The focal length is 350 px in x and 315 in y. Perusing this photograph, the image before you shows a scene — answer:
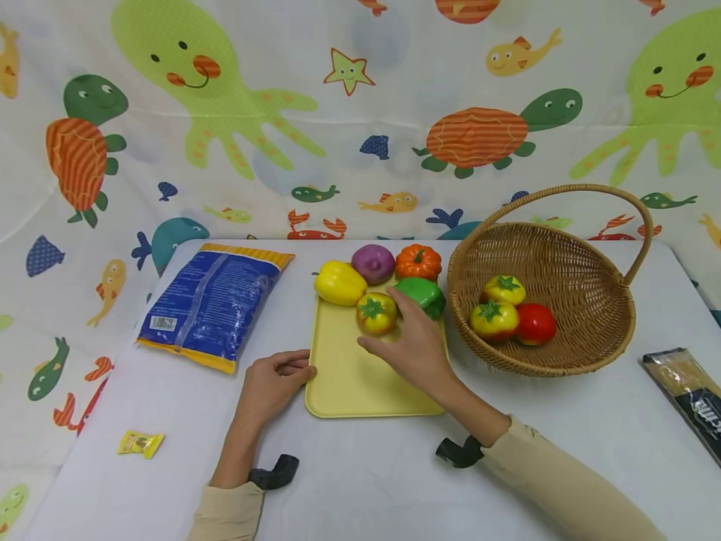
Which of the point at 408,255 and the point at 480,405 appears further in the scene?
the point at 408,255

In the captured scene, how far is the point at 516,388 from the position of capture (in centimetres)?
51.8

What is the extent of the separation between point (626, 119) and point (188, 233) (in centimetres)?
80.1

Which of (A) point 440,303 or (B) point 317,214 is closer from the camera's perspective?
(A) point 440,303

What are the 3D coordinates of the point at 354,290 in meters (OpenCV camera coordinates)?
(-0.010, 0.038, 0.603)

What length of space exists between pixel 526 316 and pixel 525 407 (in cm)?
15.0

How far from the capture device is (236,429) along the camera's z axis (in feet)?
1.515

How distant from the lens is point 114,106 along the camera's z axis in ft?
1.726

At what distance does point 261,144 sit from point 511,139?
37.8cm

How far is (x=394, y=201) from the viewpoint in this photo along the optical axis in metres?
0.636

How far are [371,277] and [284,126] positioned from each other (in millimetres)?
295

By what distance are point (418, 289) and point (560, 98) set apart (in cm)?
35.8

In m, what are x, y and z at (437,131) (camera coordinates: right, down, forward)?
(0.112, -0.223, 0.498)

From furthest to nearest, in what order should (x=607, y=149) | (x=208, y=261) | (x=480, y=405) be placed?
1. (x=208, y=261)
2. (x=607, y=149)
3. (x=480, y=405)

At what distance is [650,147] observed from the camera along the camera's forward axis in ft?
1.628

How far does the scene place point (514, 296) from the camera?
546 millimetres

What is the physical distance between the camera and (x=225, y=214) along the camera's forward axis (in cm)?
72.1

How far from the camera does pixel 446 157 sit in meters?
0.541

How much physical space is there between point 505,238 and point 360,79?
35.7cm

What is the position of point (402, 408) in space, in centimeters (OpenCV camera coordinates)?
(6.4, 22.9, 52.0)

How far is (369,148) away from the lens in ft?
1.776

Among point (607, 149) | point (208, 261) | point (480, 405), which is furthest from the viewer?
point (208, 261)

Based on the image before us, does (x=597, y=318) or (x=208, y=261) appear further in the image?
(x=208, y=261)
